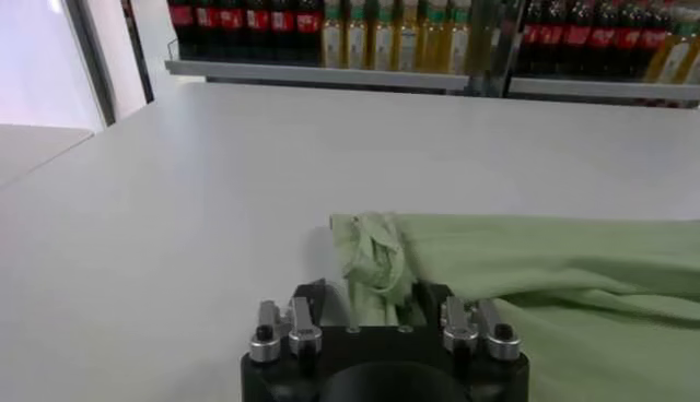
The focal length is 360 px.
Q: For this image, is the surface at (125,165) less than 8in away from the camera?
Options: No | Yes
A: No
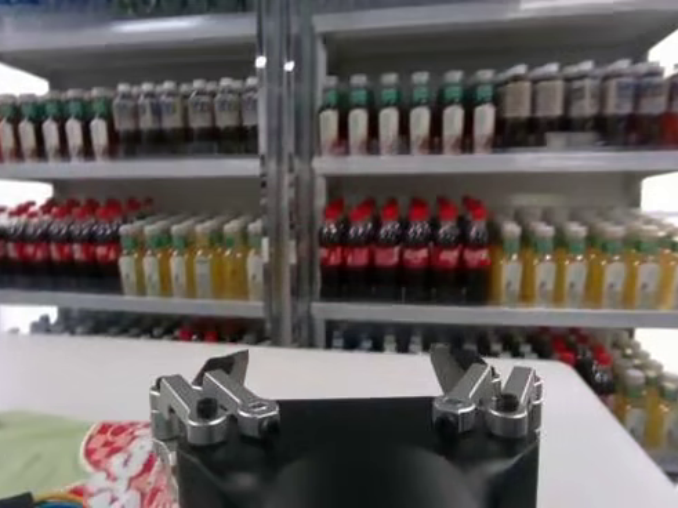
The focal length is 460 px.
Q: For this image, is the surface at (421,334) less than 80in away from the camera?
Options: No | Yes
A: Yes
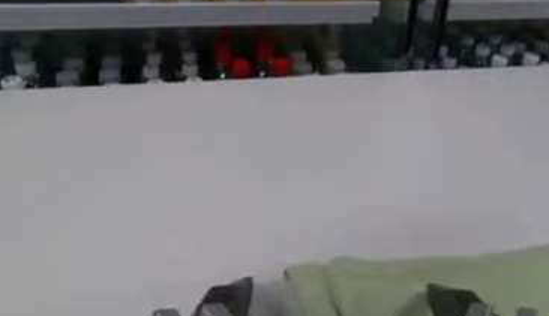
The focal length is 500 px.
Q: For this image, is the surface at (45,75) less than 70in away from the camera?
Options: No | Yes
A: Yes
